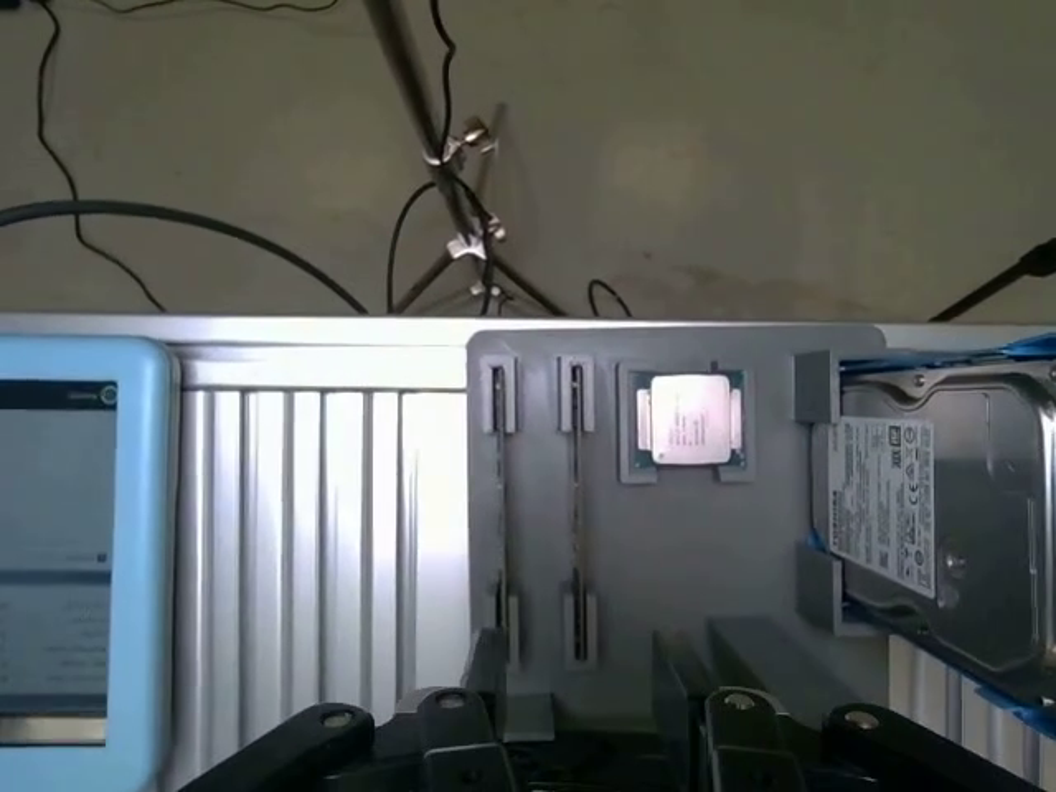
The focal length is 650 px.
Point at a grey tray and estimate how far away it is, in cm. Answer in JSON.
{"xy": [692, 560], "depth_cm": 31.8}
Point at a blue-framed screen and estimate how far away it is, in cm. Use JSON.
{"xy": [66, 546], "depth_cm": 29.3}
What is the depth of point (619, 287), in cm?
118.6
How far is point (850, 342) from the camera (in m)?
0.318
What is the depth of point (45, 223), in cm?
117.7
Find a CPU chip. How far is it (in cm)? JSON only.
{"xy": [688, 418], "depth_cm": 30.5}
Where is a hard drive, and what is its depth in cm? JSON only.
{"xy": [933, 512], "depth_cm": 22.1}
